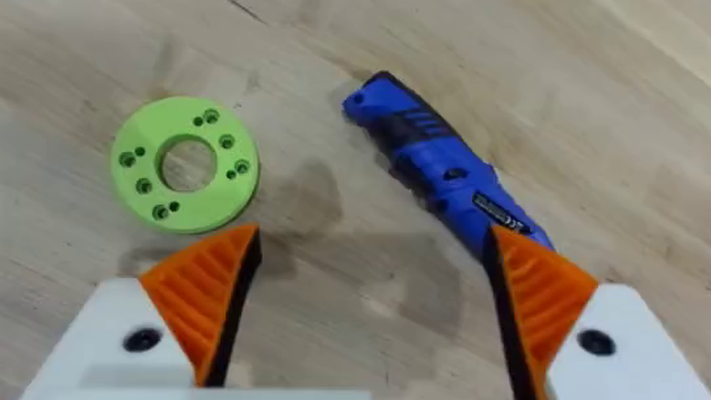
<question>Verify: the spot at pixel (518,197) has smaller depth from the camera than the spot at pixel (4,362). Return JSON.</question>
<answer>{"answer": false}</answer>
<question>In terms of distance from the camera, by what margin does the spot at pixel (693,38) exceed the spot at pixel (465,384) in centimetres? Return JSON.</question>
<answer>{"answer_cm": 7.8}</answer>
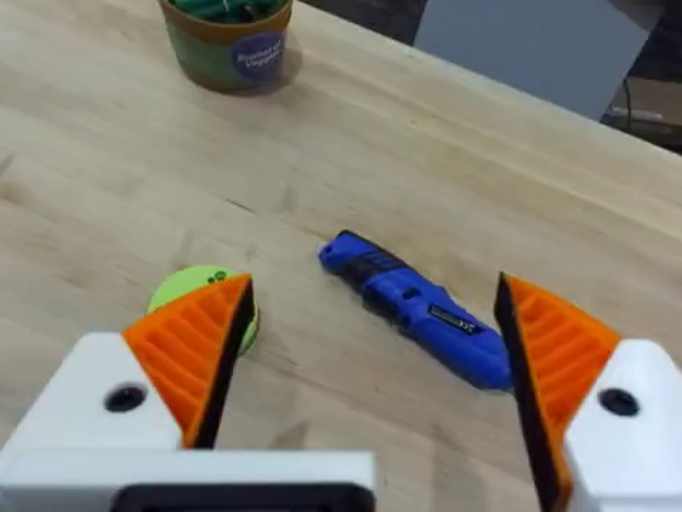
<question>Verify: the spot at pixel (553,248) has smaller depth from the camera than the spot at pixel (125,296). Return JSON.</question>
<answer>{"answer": false}</answer>
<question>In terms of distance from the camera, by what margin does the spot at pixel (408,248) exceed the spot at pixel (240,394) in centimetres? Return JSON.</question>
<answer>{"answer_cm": 8.4}</answer>
